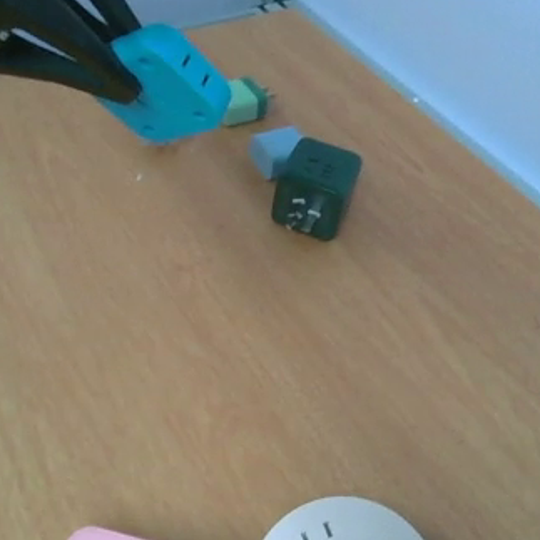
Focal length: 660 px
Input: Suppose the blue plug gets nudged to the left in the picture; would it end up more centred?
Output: no
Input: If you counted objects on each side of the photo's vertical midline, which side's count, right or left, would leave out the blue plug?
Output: right
